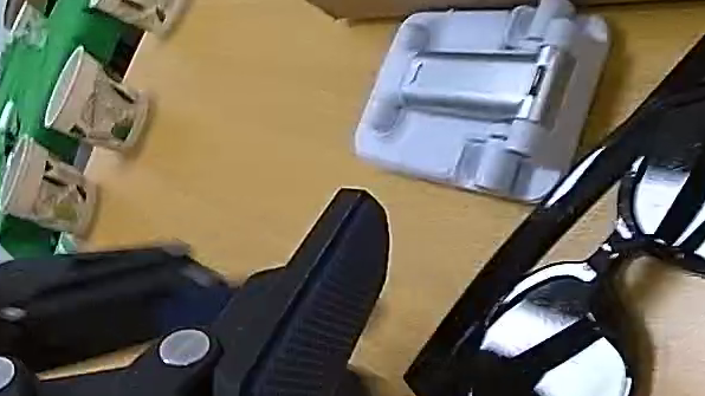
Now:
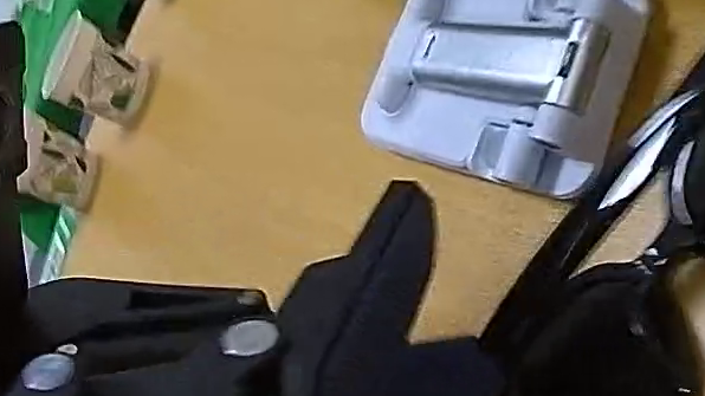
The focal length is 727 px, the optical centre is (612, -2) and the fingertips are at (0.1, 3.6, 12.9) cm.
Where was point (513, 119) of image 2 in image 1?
[491, 135]
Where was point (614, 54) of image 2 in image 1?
[578, 76]
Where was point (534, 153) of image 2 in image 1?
[508, 163]
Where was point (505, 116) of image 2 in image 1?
[484, 132]
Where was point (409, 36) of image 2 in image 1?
[398, 65]
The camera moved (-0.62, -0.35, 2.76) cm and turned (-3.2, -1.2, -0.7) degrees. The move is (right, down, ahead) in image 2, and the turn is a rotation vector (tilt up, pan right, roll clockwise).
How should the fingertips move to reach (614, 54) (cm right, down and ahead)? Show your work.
Same point in image 1: (578, 76)
Lens distortion: small
Corrected for the turn = (578, 76) rotated by (3.2, 1.2, 0.7) degrees = (593, 35)
Parallax in x = 593 - 614 = -21 px
Pixels from centre = 593 - 612 = -19 px
Depth = (focal length * move right - pixels from centre * move ahead) / parallax = (727 * (-0.62) - (-19) * 2.76) / (-21) = (-450.74 - (-52.44)) / (-21) = -398.3 / (-21) = 19.0 cm
Right of the camera = (x - centre x) * depth / focal length = (614 - 612) * 19.0 / 727 = 0.1 cm
Down from the camera = (y - centre y) * depth / focal length = (54 - (-2)) * 19.0 / 727 = 1.5 cm
From the fingertips = (right, down, depth) - fingertips = (0.1, 1.5, 19.0) - (0.1, 3.6, 12.9) = (0.0, -2.1, 6.1) cm
Between the fingers? no
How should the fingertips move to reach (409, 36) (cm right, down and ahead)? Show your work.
Same point in image 1: (398, 65)
Lens distortion: too large to triangulate
Depth by eye: about 23.6 cm
Right of the camera: about -6.8 cm
Down from the camera: about 1.3 cm
From the fingertips = (right, down, depth) - fingertips = (-6.8, 1.3, 23.6) - (0.1, 3.6, 12.9) = (-6.9, -2.3, 10.7) cm
Between the fingers? no
